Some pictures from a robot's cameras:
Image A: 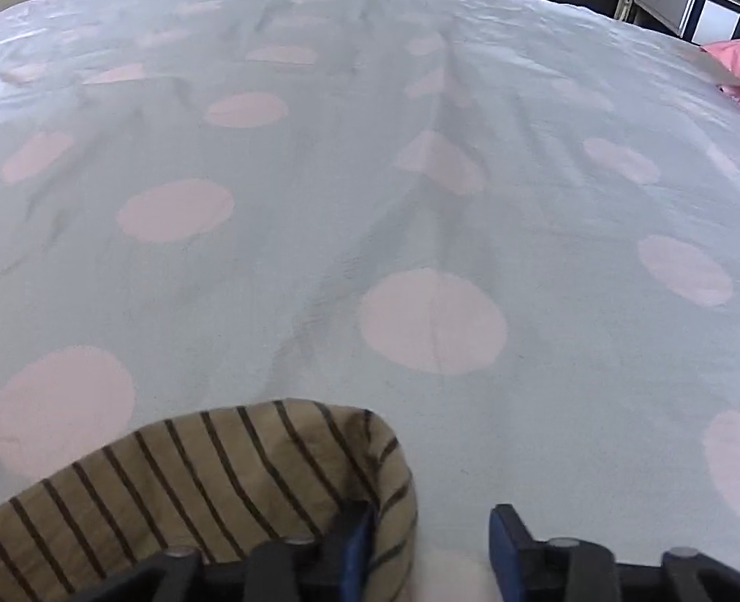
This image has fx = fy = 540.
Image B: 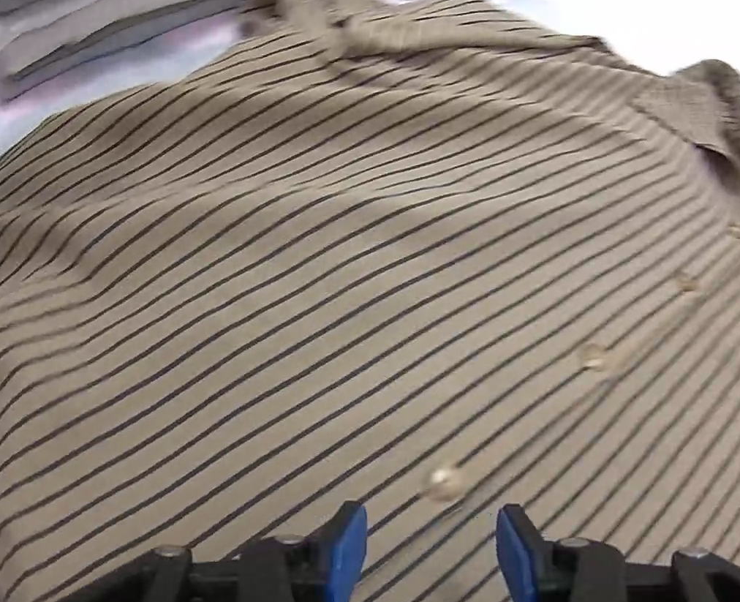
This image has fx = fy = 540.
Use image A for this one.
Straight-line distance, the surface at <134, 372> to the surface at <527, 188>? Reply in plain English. Straight-line distance, the surface at <134, 372> to the surface at <527, 188>: 10.8 inches.
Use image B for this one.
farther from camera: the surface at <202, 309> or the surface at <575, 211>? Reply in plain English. Between the surface at <202, 309> and the surface at <575, 211>, the more distant from the lens is the surface at <575, 211>.
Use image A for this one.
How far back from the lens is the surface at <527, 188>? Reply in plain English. Looking through the camera, the surface at <527, 188> is about 14.3 inches away.
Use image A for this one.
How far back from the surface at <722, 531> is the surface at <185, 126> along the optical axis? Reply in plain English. Seen from the camera, the surface at <185, 126> lies further off than the surface at <722, 531> by about 8.5 inches.
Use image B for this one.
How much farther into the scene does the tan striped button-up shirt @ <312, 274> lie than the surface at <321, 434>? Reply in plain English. Taking the surface at <321, 434> as the reference, the tan striped button-up shirt @ <312, 274> is farther away by 1.6 inches.
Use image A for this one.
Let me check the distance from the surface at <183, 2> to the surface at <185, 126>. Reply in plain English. The real-world distance between the surface at <183, 2> and the surface at <185, 126> is approximately 19.4 inches.
